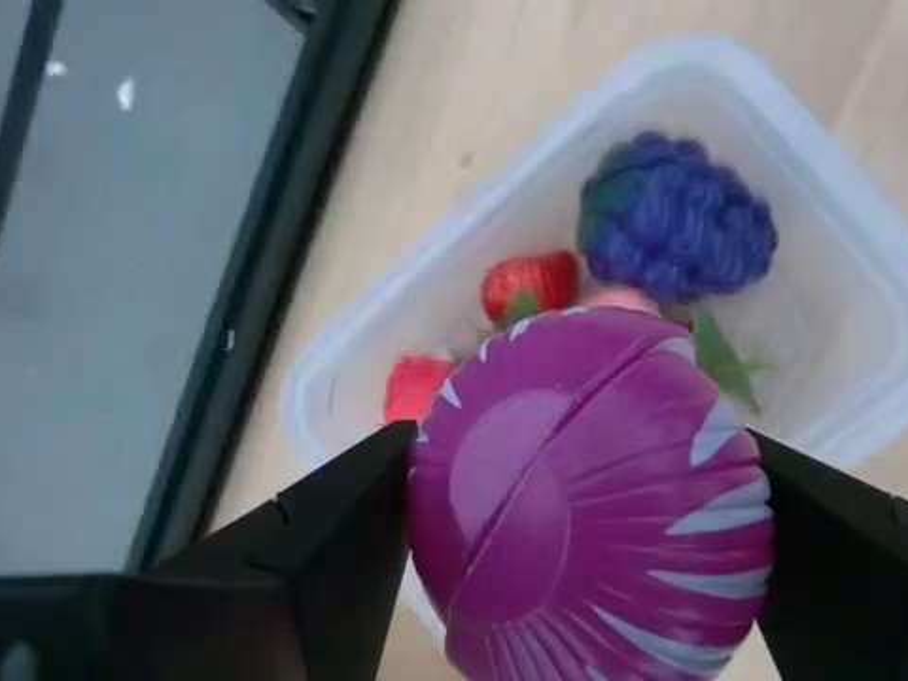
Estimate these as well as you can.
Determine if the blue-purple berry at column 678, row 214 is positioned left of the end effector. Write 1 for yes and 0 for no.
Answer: 0
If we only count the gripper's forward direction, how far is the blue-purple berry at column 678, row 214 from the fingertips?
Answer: 7.2 cm.
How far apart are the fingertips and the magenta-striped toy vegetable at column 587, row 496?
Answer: 3.4 cm.
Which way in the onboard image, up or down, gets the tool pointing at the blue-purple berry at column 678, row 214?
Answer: Up.
